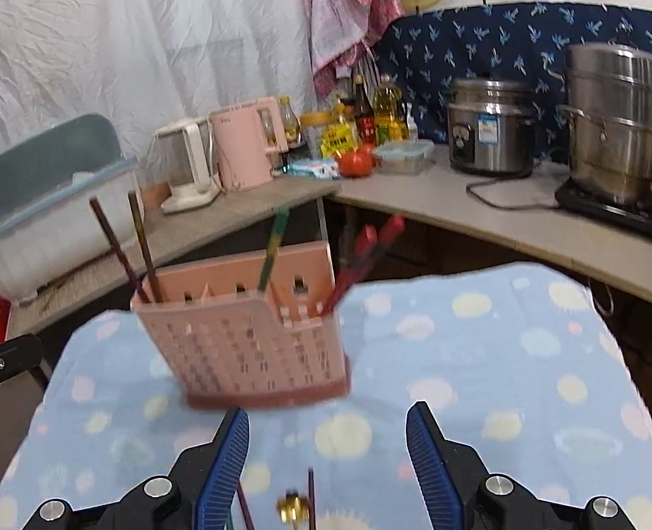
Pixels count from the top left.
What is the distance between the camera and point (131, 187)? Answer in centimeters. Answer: 69.6 cm
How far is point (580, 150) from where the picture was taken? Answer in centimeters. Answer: 62.7 cm
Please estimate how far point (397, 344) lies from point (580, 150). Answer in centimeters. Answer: 59.6 cm
